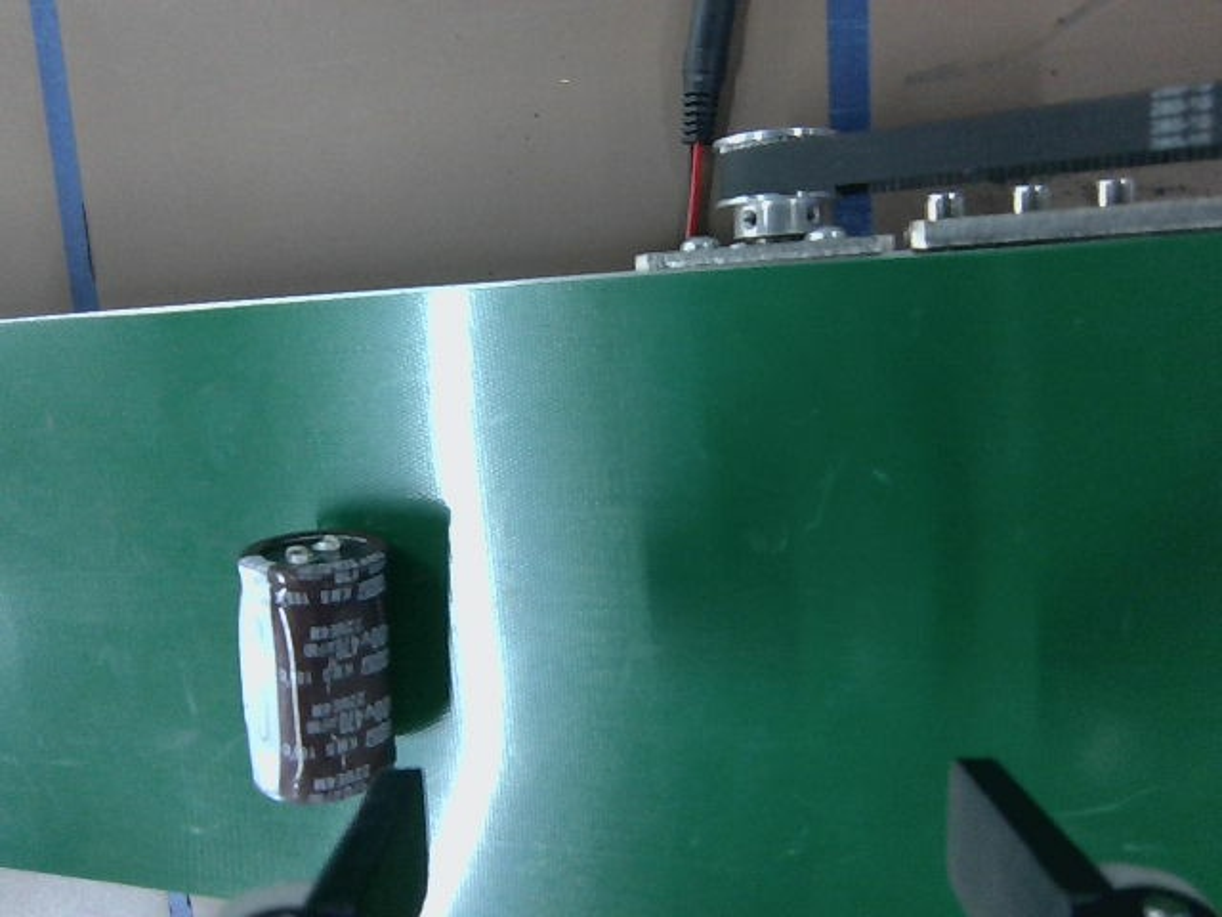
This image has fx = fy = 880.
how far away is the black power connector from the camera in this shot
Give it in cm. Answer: 22.0
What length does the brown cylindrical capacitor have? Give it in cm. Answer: 5.8
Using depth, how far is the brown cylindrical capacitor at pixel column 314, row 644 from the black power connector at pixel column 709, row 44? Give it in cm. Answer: 17.0
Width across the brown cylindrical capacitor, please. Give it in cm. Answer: 3.1
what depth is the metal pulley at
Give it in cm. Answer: 19.1
